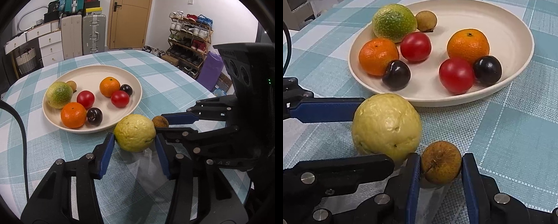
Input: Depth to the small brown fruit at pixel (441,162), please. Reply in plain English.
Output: The camera is 11.4 cm from the small brown fruit at pixel (441,162).
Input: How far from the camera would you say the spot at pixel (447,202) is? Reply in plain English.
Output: 12.6 cm from the camera.
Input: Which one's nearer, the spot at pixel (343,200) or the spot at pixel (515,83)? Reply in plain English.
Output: The spot at pixel (343,200), by the look of it.
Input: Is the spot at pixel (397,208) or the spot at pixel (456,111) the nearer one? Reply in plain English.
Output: The spot at pixel (397,208) is in front.
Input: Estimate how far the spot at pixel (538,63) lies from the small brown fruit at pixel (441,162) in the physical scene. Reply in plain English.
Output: I get 16.5 cm.
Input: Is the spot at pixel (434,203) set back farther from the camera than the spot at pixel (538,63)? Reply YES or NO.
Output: NO
